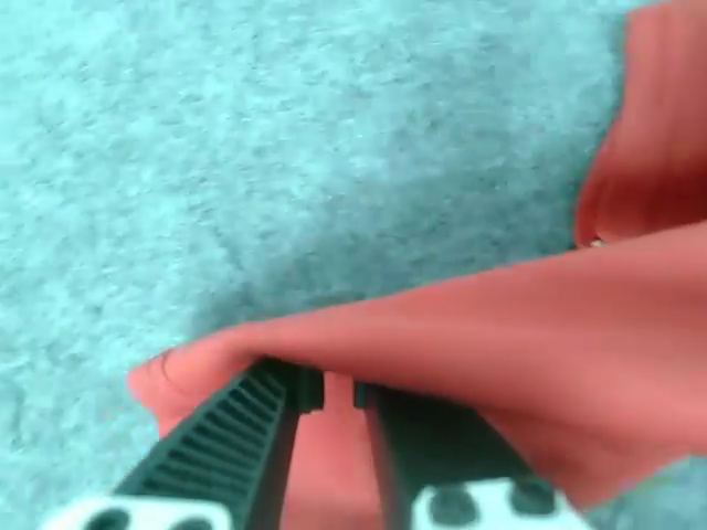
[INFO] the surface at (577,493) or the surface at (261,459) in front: surface at (261,459)
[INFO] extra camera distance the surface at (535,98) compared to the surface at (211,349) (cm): 6.4
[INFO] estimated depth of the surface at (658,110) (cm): 18.5
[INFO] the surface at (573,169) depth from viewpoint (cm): 19.2
